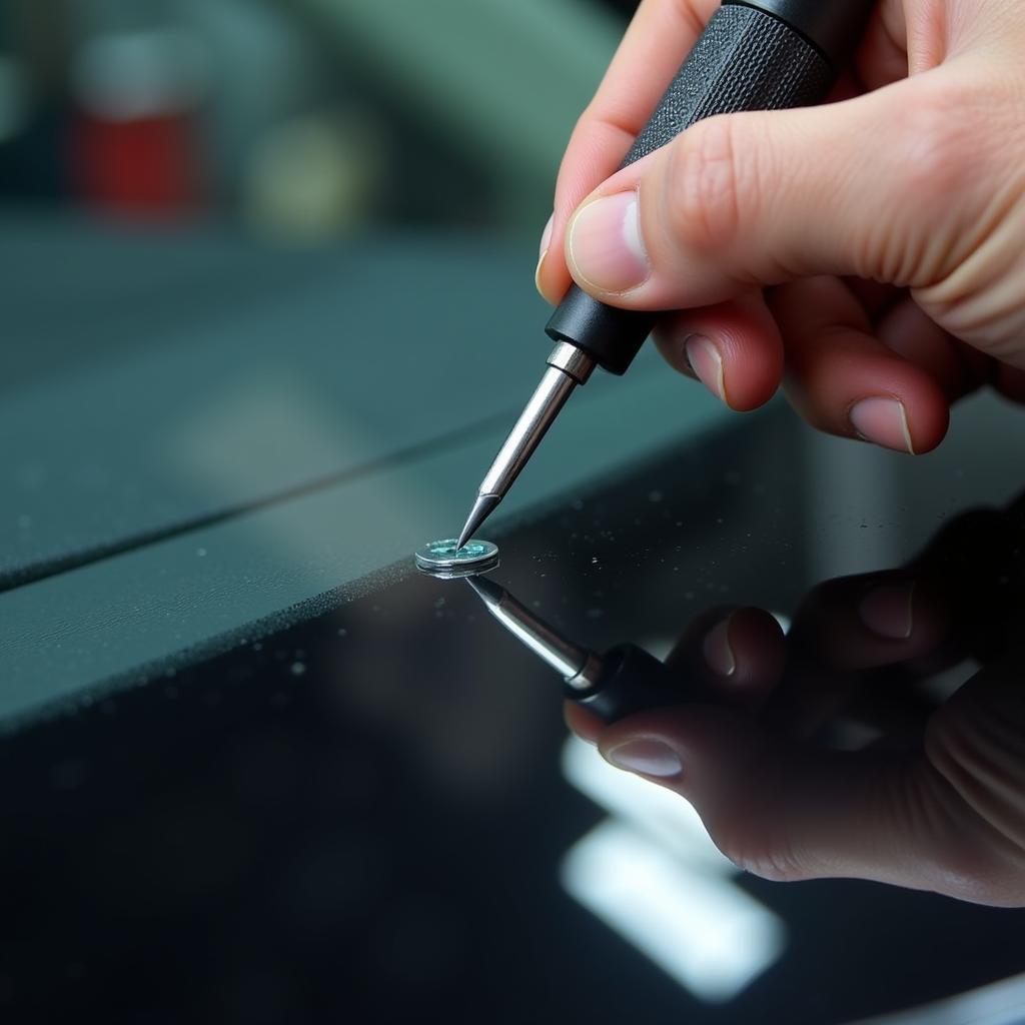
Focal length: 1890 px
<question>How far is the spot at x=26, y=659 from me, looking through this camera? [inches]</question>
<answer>Maybe 9.8 inches.</answer>
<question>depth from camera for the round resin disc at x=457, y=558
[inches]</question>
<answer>Close to 10.8 inches.</answer>
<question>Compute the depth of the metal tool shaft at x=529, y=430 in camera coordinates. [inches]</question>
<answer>The depth is 10.7 inches.</answer>
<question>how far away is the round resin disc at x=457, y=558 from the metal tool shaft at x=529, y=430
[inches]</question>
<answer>Approximately 0.8 inches.</answer>
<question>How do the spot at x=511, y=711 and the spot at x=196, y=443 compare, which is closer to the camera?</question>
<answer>The spot at x=511, y=711 sits closer.</answer>
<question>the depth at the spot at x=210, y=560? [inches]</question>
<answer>11.1 inches from the camera.</answer>
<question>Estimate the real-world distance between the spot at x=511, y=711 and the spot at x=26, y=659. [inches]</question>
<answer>Somewhere around 2.6 inches.</answer>
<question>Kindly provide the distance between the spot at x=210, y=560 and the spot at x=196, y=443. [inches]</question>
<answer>About 2.4 inches.</answer>
